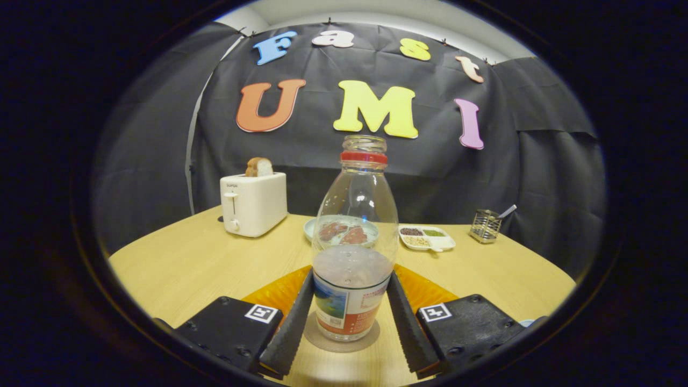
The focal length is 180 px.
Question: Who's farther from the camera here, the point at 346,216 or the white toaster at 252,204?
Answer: white toaster at 252,204

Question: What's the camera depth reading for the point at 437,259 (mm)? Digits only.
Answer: 341

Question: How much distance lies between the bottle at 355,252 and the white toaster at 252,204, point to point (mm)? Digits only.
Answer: 345

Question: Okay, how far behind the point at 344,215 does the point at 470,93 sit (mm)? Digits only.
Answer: 512

